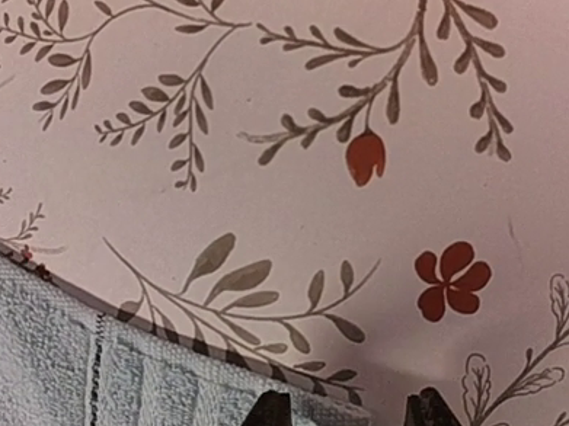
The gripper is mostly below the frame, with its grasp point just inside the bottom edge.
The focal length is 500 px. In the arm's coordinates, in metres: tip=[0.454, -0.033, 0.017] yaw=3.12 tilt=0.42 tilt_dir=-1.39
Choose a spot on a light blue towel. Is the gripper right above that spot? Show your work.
Light blue towel: at (21, 399)
Where the gripper would land: (351, 391)
Gap right in the picture: about -0.097 m
Gap up in the picture: about -0.017 m
Picture right, in the arm's axes = (cos(yaw), sin(yaw)) = (cos(3.12), sin(3.12)) = (-1.000, 0.022)
Picture up, in the arm's axes = (-sin(yaw), cos(yaw)) = (-0.022, -1.000)
Move = gap right * picture right + gap up * picture up = -0.097 * (-1.000, 0.022) + (-0.017) * (-0.022, -1.000) = (0.097, 0.015) m
Target = tip + move = (0.454, -0.033) + (0.097, 0.015) = (0.551, -0.018) m
Distance to move = sqrt(0.097^2 + 0.015^2) = 0.098 m
Lined up (within 0.02 m)? 0.098 >= 0.02, so no
